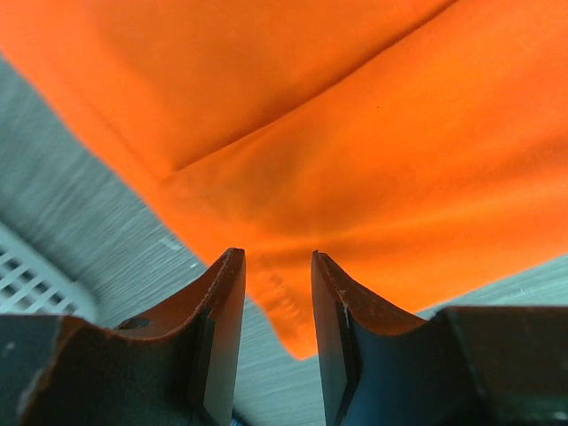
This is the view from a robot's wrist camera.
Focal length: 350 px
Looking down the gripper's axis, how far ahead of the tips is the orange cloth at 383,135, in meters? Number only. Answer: 0.022
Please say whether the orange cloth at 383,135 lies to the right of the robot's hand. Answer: Yes
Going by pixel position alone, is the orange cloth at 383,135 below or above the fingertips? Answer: Above
